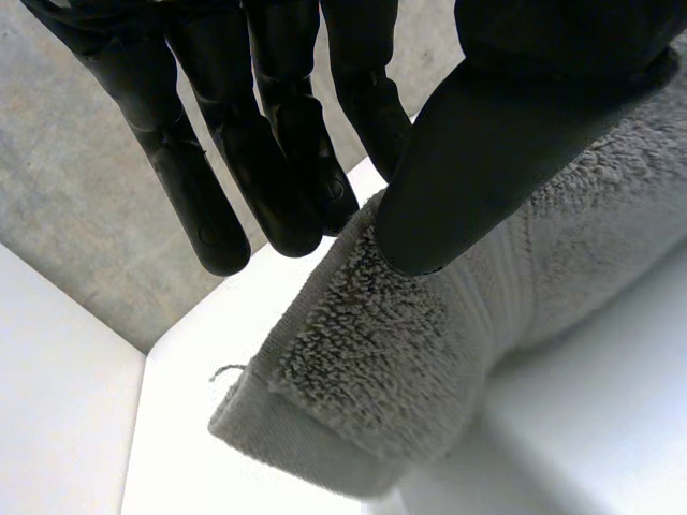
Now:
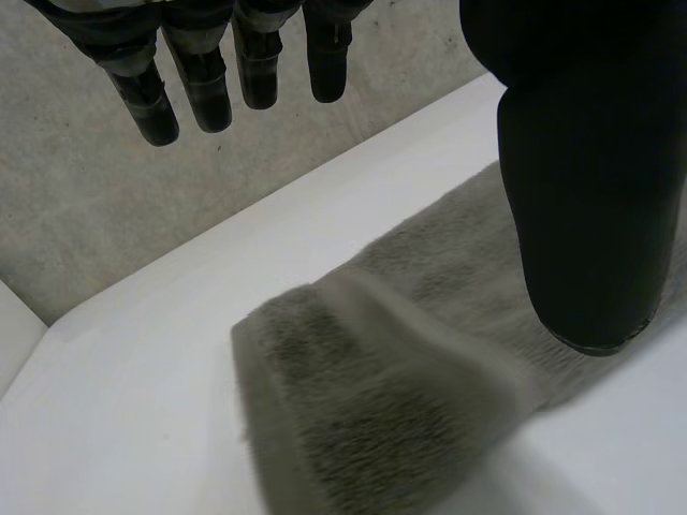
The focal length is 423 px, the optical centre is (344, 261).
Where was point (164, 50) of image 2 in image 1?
[196, 118]
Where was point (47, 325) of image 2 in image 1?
[144, 353]
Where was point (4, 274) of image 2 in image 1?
[105, 319]
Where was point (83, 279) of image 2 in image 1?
[163, 312]
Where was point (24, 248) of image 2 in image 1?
[116, 296]
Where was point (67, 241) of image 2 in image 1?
[147, 284]
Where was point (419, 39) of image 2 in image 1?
[399, 59]
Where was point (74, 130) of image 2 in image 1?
[138, 196]
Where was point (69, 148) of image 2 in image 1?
[137, 211]
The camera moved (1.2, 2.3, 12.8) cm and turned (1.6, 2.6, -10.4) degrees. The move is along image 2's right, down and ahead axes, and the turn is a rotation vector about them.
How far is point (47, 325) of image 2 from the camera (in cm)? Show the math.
Same point in image 1: (144, 353)
Lens distortion: small
Corrected for the turn = (144, 353) rotated by (-1.6, -2.6, 10.4) degrees = (104, 327)
Shift in x = 104 - 47 = 57 px
Pixels from centre = 104 - 344 = -240 px
Depth = (focal length * move right - pixels from centre * move ahead) / shift = (423 * 1.2 - (-240) * 12.8) / 57 = (507.6 - (-3072)) / 57 = 3579.6 / 57 = 62.8 cm
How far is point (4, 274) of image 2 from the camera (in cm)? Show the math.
Same point in image 1: (105, 319)
Lens distortion: small
Corrected for the turn = (105, 319) rotated by (-1.6, -2.6, 10.4) degrees = (70, 285)
Shift in x = 70 - 4 = 66 px
Pixels from centre = 70 - 344 = -274 px
Depth = (focal length * move right - pixels from centre * move ahead) / shift = (423 * 1.2 - (-274) * 12.8) / 66 = (507.6 - (-3507.2)) / 66 = 4014.8 / 66 = 60.8 cm
